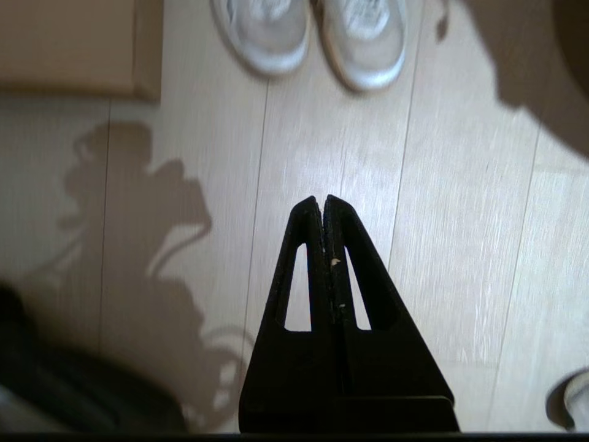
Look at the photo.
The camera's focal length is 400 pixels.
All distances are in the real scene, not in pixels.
Prompt: Give me the direct distance from point column 421, row 259 to point column 485, row 290.
Response: 11.9 cm

Prompt: I'd like the distance from the camera to point column 242, row 128.
Response: 54.4 cm

Prompt: Based on this photo, what's the distance between point column 242, row 128 and point column 283, row 96?
Response: 7.2 cm

Prompt: Could you check which is nearer to the camera, point column 421, row 259 or point column 7, row 369?
Response: point column 7, row 369

Prompt: Guess how far point column 546, row 285 is from the lens.
Response: 62.8 cm

Prompt: Give me the direct distance from point column 546, row 285 to point column 232, row 183.
Response: 51.7 cm

